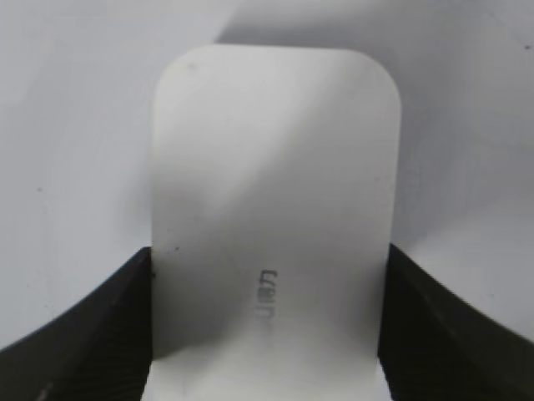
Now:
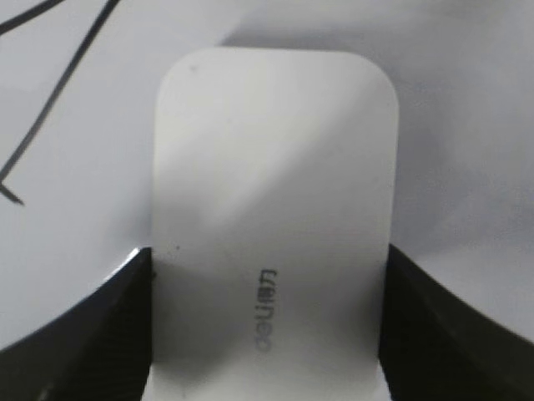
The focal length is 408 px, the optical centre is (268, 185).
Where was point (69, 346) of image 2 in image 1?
on the gripper
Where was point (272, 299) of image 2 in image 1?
moved
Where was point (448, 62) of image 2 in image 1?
out of view
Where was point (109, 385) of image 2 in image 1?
on the gripper
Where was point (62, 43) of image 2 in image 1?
out of view
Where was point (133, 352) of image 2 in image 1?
on the gripper
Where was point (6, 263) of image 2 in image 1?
out of view
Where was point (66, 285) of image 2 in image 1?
out of view
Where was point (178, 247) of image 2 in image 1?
moved
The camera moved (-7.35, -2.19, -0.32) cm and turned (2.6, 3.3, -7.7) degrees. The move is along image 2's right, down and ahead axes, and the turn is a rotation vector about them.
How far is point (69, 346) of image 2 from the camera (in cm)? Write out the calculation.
In image 1: it moves with the camera, so can't triangulate
Depth ≈ 7.2 cm
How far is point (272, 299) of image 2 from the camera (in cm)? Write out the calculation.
In image 1: it moved, so can't triangulate
Depth ≈ 10.6 cm
